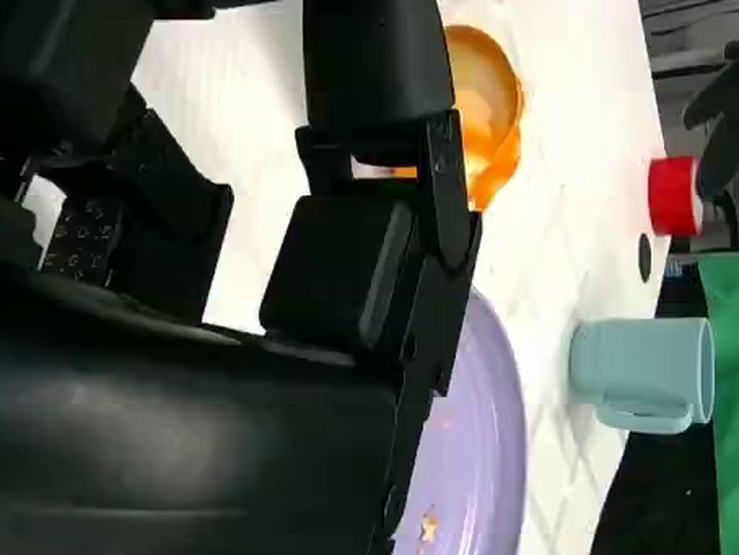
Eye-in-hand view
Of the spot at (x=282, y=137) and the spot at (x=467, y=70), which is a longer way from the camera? the spot at (x=467, y=70)
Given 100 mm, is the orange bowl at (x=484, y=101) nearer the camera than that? no
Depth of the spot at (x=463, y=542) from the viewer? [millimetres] roughly 326 mm
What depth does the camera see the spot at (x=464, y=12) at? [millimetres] roughly 357 mm
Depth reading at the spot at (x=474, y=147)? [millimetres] roughly 289 mm
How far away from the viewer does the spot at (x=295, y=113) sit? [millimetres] roughly 241 mm
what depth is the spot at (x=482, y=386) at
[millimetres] roughly 339 mm
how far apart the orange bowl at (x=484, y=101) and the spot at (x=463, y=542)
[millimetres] roughly 220 mm
